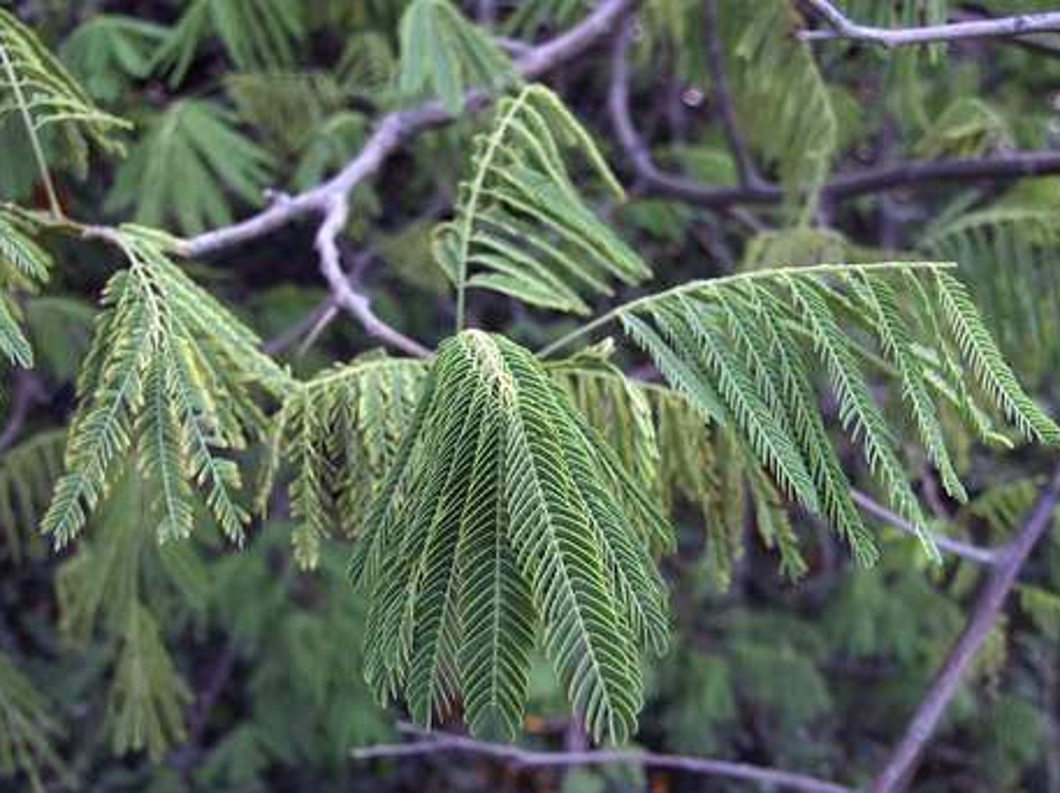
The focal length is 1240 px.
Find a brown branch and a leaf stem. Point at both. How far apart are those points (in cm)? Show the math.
Brown branch: at (601, 757), depth ≈ 40.7 cm
Leaf stem: at (720, 281), depth ≈ 30.1 cm
Offset across the image ≈ 14.6 cm
Depth offset = 40.7 - 30.1 = 10.6 cm
Straight-line distance = √(offset across the image² + depth offset²) = √(14.6² + 10.6²) = 18.0 cm
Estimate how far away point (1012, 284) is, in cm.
49.9
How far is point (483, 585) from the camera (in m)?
0.25
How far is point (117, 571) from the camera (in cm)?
52.0
